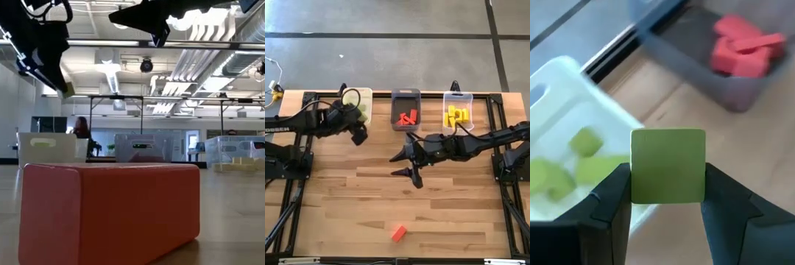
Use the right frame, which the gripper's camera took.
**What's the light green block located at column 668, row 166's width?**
Around 3.0 centimetres.

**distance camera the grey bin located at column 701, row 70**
Around 26.1 centimetres.

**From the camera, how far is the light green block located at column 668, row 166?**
Around 9.4 centimetres.

